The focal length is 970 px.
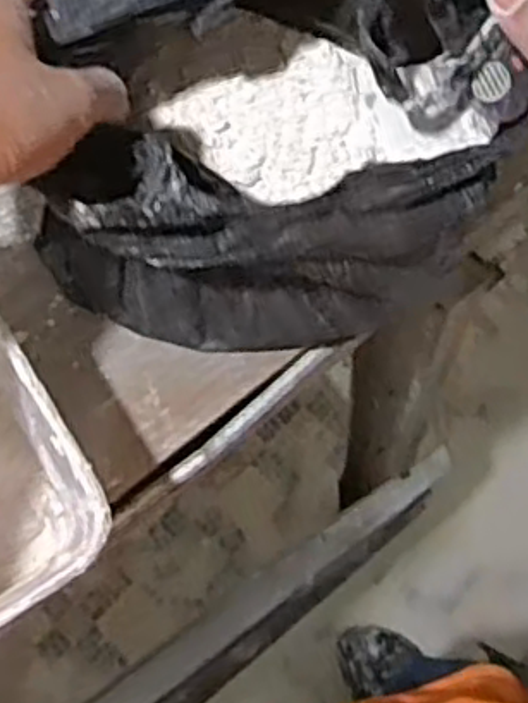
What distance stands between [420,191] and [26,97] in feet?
0.54

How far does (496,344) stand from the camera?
1.59 meters

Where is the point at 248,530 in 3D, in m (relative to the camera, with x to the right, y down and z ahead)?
(-0.023, 0.268, 1.509)

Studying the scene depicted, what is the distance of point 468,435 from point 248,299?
1.17m

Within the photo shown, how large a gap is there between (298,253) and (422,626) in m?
1.23

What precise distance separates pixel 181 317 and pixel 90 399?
58 millimetres

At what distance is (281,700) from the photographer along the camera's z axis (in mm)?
1482

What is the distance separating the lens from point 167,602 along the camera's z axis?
4.931 feet

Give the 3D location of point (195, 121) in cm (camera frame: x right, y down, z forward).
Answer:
(-3.4, -11.3, 47.0)

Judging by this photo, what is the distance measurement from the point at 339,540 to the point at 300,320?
1.771 feet

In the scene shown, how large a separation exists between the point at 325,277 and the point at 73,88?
0.431 feet

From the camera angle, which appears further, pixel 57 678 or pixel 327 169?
pixel 57 678

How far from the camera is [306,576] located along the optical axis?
36.72 inches

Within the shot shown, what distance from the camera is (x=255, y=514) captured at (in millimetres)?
1516

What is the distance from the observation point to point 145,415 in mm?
467

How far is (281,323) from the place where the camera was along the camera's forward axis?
45.9cm

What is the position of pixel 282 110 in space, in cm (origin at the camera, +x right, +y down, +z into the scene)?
(0.9, -11.8, 46.8)

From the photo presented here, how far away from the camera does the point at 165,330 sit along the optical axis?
18.27 inches

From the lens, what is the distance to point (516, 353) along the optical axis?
1.59 m
